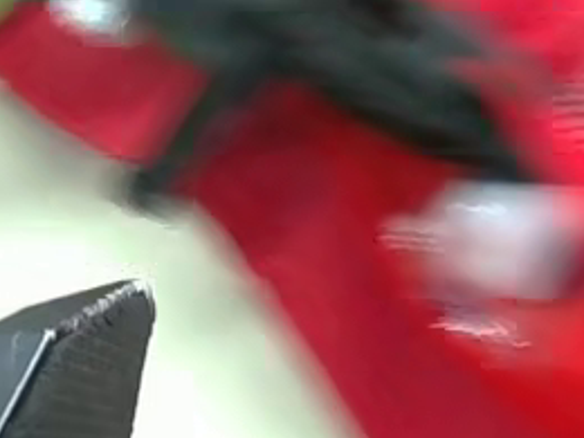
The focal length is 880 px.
camera range to pixel 353,21	8 inches
pixel 340,338 range from camera	8 inches
shallower of pixel 7,362 and pixel 358,324	Pixel 7,362
range to pixel 198,272	9 inches
pixel 569,50 range from camera	9 inches
lens-to-pixel 95,421 distance	3 inches
true distance pixel 358,324 to pixel 353,21	3 inches
